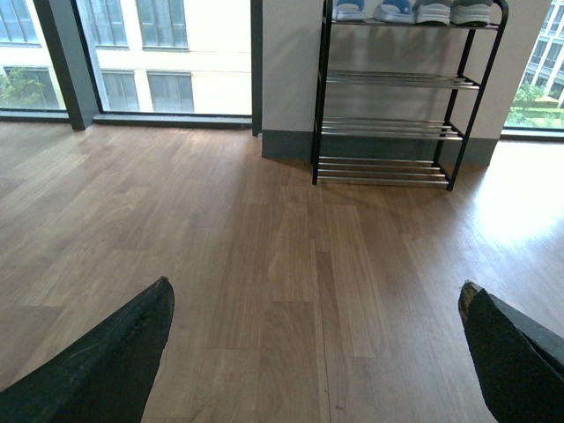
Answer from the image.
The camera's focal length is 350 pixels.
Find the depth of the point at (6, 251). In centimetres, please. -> roughly 88.9 centimetres
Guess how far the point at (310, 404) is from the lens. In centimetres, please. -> roughly 57.7 centimetres
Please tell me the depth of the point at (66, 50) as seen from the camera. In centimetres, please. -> roughly 144.8 centimetres
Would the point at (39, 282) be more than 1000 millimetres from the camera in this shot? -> no
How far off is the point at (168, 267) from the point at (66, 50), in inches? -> roughly 46.7 inches
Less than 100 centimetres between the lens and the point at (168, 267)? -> yes
